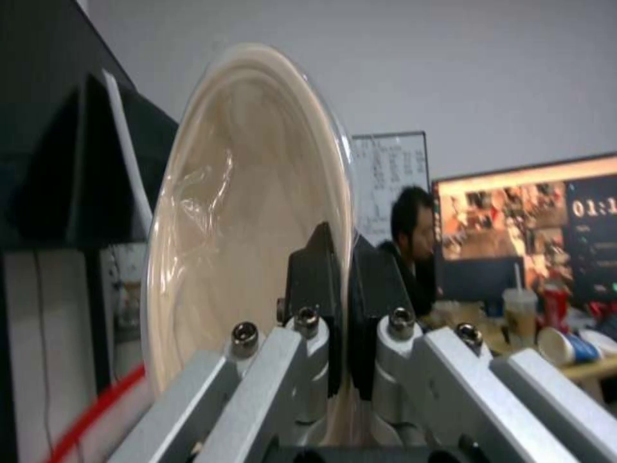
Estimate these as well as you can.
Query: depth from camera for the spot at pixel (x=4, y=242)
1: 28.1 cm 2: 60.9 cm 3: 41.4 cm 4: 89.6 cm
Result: 2
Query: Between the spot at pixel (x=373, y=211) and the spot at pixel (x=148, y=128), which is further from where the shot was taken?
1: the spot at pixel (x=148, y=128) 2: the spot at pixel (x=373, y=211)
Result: 2
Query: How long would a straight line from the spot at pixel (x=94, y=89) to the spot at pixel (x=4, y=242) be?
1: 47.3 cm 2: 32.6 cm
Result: 1
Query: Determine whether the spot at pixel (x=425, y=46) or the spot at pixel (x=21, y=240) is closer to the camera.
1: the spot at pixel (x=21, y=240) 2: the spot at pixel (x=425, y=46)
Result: 1
